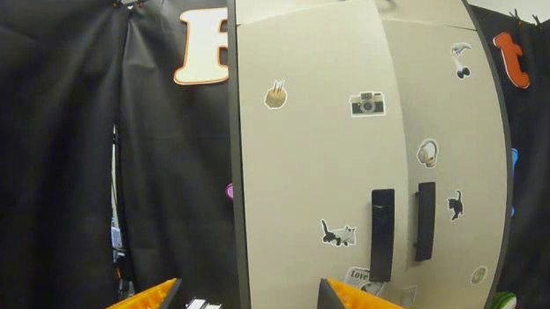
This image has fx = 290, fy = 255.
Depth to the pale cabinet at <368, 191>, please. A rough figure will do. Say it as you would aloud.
Thirty-five centimetres
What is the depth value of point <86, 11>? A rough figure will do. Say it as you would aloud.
Fifty-seven centimetres
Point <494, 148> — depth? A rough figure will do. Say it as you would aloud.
Thirty-seven centimetres
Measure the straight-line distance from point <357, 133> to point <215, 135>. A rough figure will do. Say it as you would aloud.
Fifty-one centimetres
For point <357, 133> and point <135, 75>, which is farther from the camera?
Point <135, 75>
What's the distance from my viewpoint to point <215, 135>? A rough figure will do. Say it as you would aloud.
Seventy-nine centimetres
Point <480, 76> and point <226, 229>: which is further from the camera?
Point <226, 229>
